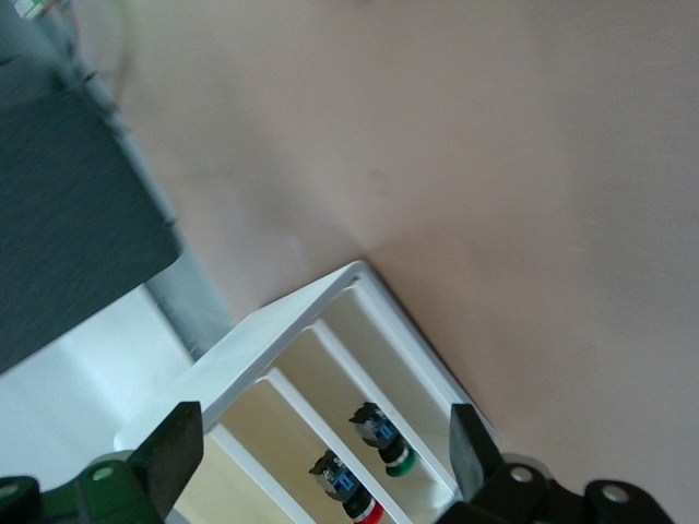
camera depth of the green cap at x=402, y=468 - 449 millimeters
gripper-frame up/down to the green cap at x=402, y=468 - 178 millimeters down
